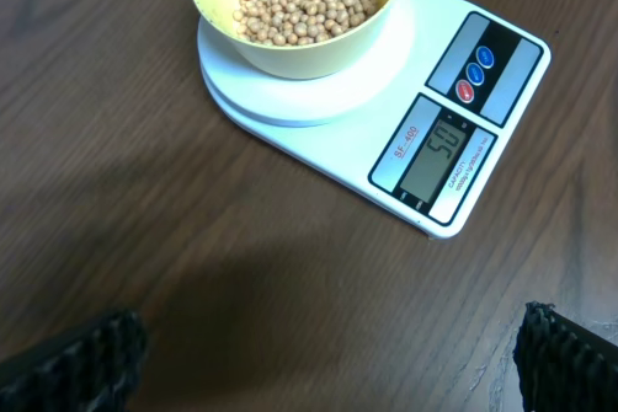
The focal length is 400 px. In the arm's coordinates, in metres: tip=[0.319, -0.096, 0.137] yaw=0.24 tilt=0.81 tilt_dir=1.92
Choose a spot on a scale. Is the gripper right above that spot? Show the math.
Scale: pixel (400, 124)
Where the gripper would land: (358, 335)
Error right in the image ≈ 0.029 m
Error up in the image ≈ 0.123 m
Image right, in the arm's axes = (cos(yaw), sin(yaw)) = (cos(0.24), sin(0.24)) = (0.971, 0.238)
Image up, in the arm's axes = (-sin(yaw), cos(yaw)) = (-0.238, 0.971)
Move = error right * image right + error up * image up = 0.029 * (0.971, 0.238) + 0.123 * (-0.238, 0.971) = (-0.001, 0.126) m
Goal = tip + move = (0.319, -0.096) + (-0.001, 0.126) = (0.318, 0.030) m
Distance to move = sqrt((-0.001)^2 + 0.126^2) = 0.126 m
Lined up (within 0.02 m)? 0.126 >= 0.02, so no
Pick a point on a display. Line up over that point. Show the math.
Display: pixel (445, 142)
Where the gripper would land: (358, 335)
Error right in the image ≈ 0.055 m
Error up in the image ≈ 0.111 m
Image right, in the arm's axes = (cos(yaw), sin(yaw)) = (cos(0.24), sin(0.24)) = (0.971, 0.238)
Image up, in the arm's axes = (-sin(yaw), cos(yaw)) = (-0.238, 0.971)
Move = error right * image right + error up * image up = 0.055 * (0.971, 0.238) + 0.111 * (-0.238, 0.971) = (0.027, 0.121) m
Goal = tip + move = (0.319, -0.096) + (0.027, 0.121) = (0.346, 0.025) m
Distance to move = sqrt(0.027^2 + 0.121^2) = 0.124 m
Lined up to begin with (within 0.02 m)? 0.124 >= 0.02, so no
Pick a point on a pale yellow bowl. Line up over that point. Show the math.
Pale yellow bowl: pixel (315, 60)
Where the gripper would land: (358, 335)
Error right in the image ≈ -0.018 m
Error up in the image ≈ 0.138 m
Image right, in the arm's axes = (cos(yaw), sin(yaw)) = (cos(0.24), sin(0.24)) = (0.971, 0.238)
Image up, in the arm's axes = (-sin(yaw), cos(yaw)) = (-0.238, 0.971)
Move = error right * image right + error up * image up = -0.018 * (0.971, 0.238) + 0.138 * (-0.238, 0.971) = (-0.050, 0.130) m
Goal = tip + move = (0.319, -0.096) + (-0.050, 0.130) = (0.269, 0.034) m
Distance to move = sqrt((-0.050)^2 + 0.130^2) = 0.139 m
Lined up to begin with (within 0.02 m)? 0.139 >= 0.02, so no
